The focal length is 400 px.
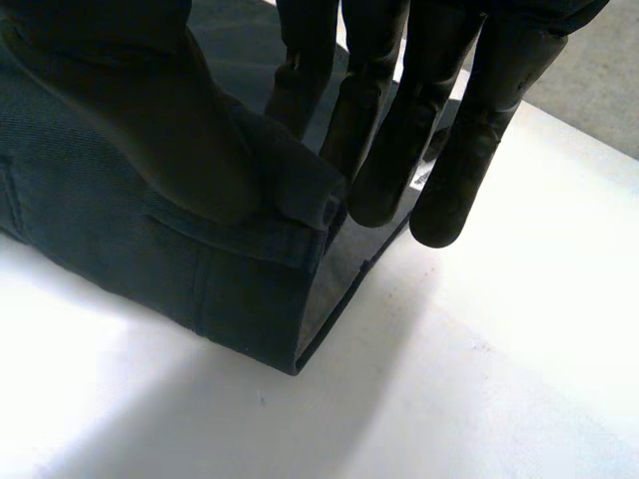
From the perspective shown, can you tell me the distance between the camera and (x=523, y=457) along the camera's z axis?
16.1 cm

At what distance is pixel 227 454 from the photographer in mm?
128

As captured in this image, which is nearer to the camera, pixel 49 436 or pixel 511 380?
pixel 49 436

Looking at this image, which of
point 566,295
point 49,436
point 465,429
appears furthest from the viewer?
point 566,295

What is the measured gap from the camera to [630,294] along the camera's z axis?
288 mm

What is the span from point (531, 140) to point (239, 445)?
1.673 feet

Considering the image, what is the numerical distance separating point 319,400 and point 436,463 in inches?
1.97

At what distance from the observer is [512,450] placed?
16.1 centimetres

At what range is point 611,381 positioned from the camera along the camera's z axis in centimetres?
20.9

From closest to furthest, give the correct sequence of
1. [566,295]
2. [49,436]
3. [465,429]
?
[49,436]
[465,429]
[566,295]

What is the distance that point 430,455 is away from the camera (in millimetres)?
148

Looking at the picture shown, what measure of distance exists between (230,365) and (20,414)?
65 millimetres

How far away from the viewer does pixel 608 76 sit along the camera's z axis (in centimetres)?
54.8

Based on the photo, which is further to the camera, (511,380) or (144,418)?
(511,380)

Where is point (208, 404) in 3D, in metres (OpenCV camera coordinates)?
(-0.037, 0.058, 0.136)

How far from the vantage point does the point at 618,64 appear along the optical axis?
0.536m

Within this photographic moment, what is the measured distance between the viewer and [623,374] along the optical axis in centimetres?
21.7

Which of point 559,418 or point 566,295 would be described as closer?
point 559,418

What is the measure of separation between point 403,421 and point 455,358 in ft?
0.154

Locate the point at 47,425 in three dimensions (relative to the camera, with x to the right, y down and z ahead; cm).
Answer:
(-8.3, 5.8, 12.0)

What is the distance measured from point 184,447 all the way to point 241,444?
0.060ft

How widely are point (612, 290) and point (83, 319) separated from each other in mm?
330

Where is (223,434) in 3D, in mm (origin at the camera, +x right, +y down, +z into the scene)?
(-31, 67, 131)
